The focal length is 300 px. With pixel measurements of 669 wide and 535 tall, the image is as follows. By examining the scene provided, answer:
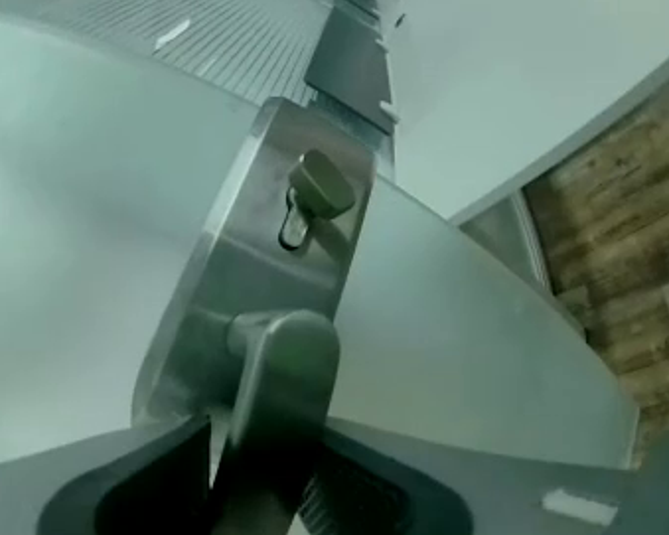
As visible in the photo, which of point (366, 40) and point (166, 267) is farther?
point (366, 40)

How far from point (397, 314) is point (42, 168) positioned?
50.7 centimetres

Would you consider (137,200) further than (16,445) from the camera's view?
Yes

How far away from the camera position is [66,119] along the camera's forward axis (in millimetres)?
267

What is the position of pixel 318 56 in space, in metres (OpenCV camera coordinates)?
(-0.010, -0.479, 0.610)

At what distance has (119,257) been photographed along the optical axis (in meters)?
0.265

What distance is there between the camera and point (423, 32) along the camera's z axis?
730mm

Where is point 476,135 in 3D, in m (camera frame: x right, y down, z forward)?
(0.217, -0.191, 0.431)

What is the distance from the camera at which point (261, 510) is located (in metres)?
0.093

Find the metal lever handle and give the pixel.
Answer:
(269, 368)

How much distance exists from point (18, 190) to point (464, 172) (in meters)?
0.583

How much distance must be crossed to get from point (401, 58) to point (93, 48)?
0.781 m

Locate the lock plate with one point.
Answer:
(269,239)

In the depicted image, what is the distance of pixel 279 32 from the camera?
692mm

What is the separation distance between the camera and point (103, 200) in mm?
270

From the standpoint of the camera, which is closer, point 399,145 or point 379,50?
point 399,145

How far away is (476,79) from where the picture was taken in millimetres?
470

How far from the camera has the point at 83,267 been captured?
237mm
